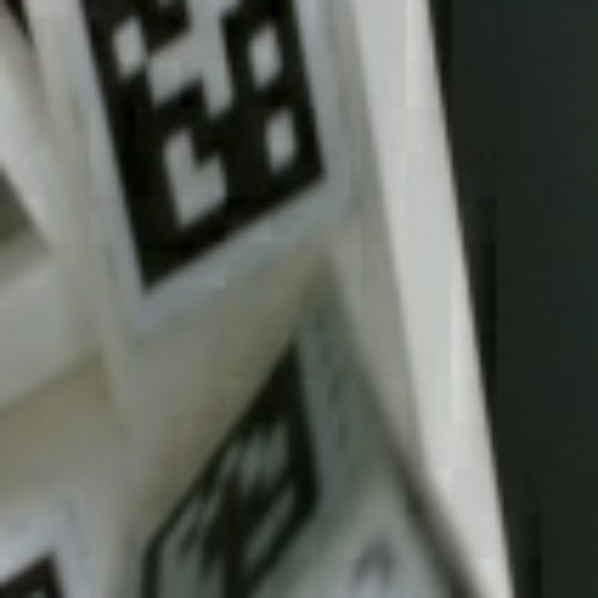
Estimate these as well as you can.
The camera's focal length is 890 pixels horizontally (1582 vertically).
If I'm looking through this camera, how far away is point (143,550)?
90 mm
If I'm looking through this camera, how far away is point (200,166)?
85 mm
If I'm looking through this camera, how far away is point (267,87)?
85 mm
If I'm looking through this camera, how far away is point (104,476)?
92 mm
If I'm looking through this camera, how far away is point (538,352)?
210 mm
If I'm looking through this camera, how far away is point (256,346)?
90 mm
